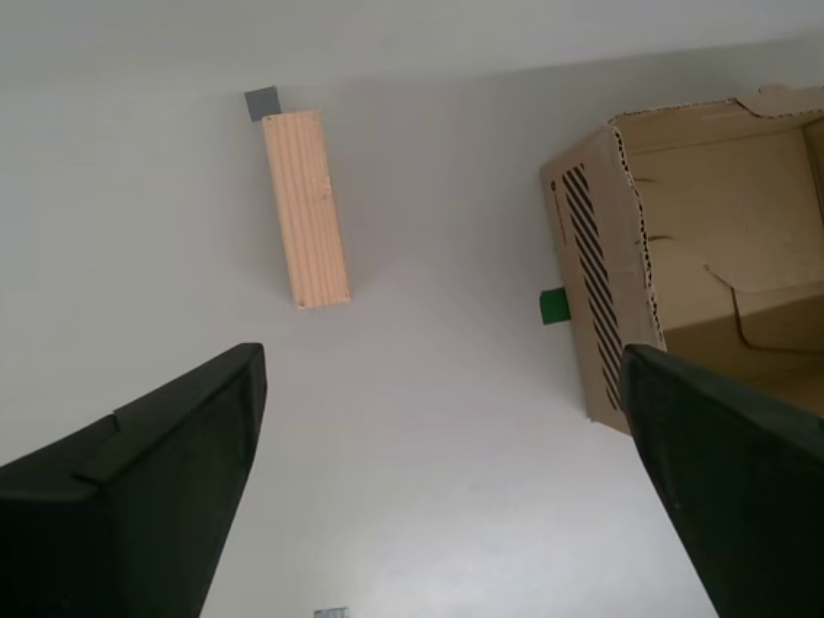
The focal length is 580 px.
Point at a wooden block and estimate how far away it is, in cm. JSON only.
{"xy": [297, 151], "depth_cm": 35.5}
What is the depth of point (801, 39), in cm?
46.7
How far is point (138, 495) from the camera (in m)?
0.06
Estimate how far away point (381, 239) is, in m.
0.42
